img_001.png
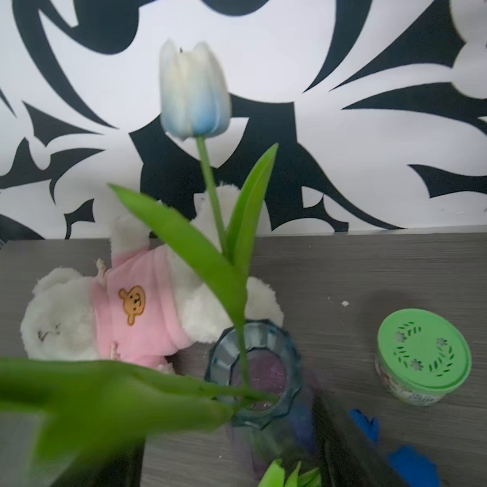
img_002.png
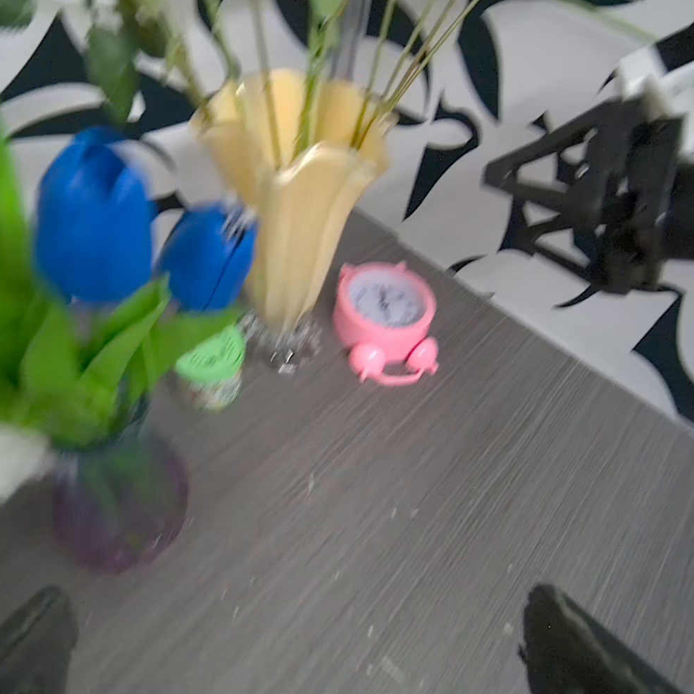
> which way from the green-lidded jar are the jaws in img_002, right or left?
right
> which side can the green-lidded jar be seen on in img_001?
right
